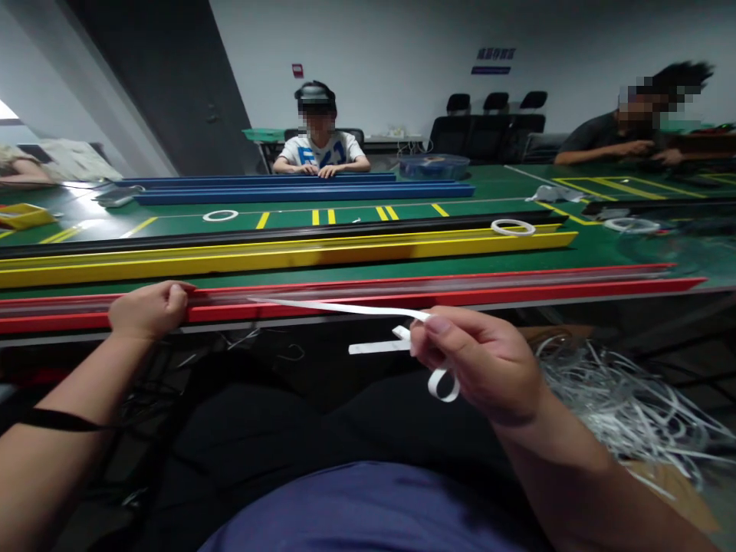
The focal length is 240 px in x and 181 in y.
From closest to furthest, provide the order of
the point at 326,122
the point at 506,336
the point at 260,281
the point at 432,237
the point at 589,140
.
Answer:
the point at 506,336, the point at 260,281, the point at 432,237, the point at 326,122, the point at 589,140

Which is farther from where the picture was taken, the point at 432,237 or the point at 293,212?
the point at 293,212

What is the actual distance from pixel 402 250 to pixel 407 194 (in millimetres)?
579

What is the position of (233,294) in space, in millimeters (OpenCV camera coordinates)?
(-252, 45, 437)

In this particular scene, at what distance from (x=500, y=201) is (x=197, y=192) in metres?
1.23

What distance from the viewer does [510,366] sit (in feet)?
0.48

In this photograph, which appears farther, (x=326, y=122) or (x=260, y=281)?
(x=326, y=122)

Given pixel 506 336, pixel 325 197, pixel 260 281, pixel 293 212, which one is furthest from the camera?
pixel 325 197

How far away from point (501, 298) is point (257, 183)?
115.4 cm

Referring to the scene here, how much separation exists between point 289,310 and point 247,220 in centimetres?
56.9

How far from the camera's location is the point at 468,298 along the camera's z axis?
0.44m

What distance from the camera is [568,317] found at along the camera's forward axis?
146.5 cm

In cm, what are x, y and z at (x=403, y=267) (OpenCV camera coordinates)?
(8.2, -2.6, 54.7)

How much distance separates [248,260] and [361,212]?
471mm

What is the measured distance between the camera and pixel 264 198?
93.6cm

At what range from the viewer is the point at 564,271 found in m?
0.49

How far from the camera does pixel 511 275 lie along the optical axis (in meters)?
0.47

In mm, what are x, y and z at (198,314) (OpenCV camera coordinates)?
(-286, 87, 391)

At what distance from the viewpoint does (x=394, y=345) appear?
0.18m

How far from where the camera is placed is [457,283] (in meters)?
0.46

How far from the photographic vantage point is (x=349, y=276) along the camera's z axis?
20.25 inches

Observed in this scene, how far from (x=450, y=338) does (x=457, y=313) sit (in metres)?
0.03

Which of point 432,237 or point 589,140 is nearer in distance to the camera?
point 432,237
